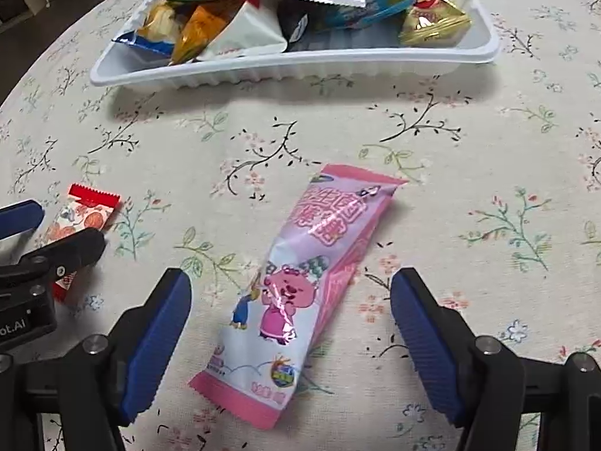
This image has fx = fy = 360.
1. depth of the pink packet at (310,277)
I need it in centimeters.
13.0 centimeters.
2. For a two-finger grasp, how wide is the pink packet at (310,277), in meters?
0.032 meters.
